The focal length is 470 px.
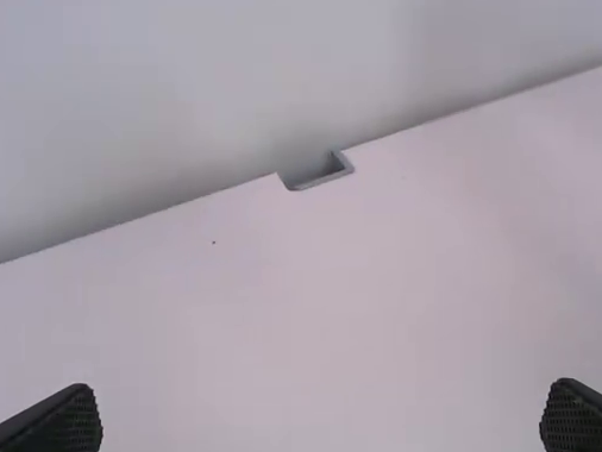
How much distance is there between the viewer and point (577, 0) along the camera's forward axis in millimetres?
475

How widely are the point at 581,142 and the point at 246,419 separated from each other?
41.1cm

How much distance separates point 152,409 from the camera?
0.945ft

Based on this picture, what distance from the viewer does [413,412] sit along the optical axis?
283 millimetres

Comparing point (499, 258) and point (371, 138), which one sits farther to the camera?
point (371, 138)

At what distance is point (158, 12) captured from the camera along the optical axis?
311 mm

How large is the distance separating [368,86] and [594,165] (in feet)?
0.750

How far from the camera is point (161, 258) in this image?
36.6 cm

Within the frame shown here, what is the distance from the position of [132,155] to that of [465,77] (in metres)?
0.340

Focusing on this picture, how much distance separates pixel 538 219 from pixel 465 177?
73 mm

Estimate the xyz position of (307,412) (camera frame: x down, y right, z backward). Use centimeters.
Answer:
(11.6, 0.4, -28.5)

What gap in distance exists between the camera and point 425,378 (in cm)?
29.7

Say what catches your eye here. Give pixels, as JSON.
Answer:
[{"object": "small notch", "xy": [318, 174]}]

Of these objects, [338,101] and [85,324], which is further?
[338,101]

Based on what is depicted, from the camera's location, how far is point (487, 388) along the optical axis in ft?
0.957

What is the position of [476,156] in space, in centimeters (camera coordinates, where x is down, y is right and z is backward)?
(-6.7, 16.9, -44.0)

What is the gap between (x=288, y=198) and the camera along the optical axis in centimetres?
40.7

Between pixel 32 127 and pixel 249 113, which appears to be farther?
pixel 249 113
